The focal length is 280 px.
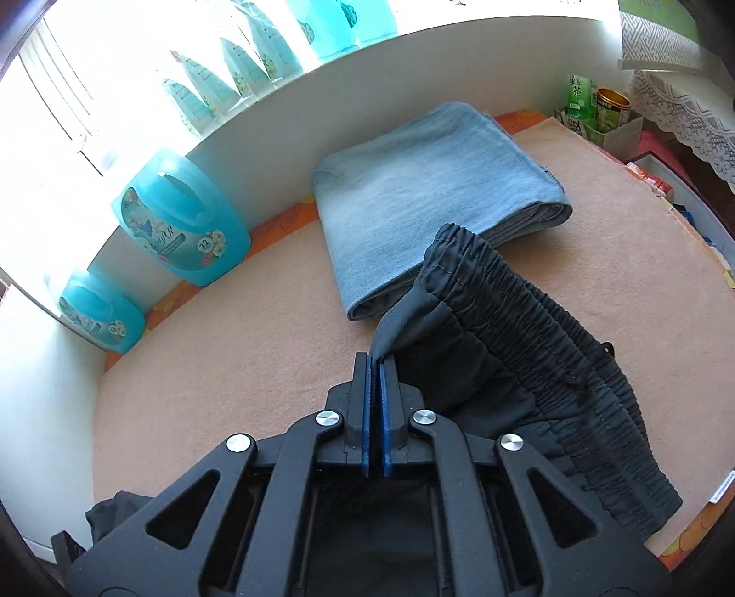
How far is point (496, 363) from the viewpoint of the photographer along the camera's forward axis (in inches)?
5.88

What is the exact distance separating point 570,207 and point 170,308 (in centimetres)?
62.6

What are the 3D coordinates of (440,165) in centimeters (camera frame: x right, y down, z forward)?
(8.0, -13.9, 28.6)

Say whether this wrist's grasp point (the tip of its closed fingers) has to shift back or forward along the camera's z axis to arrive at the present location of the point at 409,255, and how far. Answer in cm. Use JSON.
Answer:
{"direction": "forward", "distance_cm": 10.6}

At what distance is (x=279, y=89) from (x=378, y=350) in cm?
36.6

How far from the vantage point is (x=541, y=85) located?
0.34 metres

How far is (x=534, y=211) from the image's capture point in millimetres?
214

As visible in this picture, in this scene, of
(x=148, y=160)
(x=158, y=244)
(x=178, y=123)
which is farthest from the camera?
(x=178, y=123)

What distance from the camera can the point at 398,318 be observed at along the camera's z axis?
0.13 m

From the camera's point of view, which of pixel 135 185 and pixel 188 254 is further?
pixel 188 254

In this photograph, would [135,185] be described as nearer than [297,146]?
Yes

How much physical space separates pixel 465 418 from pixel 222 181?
1.414 ft

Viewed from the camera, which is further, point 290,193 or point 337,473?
point 290,193

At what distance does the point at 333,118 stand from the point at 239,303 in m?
0.29

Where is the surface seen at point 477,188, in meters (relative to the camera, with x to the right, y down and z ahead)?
(0.105, -0.099, 0.248)

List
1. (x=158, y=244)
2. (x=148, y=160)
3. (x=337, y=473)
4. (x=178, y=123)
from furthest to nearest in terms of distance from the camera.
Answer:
(x=178, y=123), (x=158, y=244), (x=148, y=160), (x=337, y=473)

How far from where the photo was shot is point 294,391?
0.25 metres

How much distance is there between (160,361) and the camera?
37.1 centimetres

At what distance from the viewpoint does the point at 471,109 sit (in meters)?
0.29

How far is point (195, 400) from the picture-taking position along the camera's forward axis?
0.955ft

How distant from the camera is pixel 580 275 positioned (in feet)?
0.67

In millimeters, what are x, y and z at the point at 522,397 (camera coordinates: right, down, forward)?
(96, 67, 150)

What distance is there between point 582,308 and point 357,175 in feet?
0.96

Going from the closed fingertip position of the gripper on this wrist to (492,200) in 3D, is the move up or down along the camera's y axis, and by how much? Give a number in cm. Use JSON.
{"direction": "up", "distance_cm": 11.8}

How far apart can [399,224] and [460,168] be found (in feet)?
0.33

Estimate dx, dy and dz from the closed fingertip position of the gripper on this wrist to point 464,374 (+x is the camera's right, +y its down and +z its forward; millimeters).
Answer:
(52, 10, 18)

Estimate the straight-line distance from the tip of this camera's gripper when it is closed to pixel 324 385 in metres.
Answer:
0.13
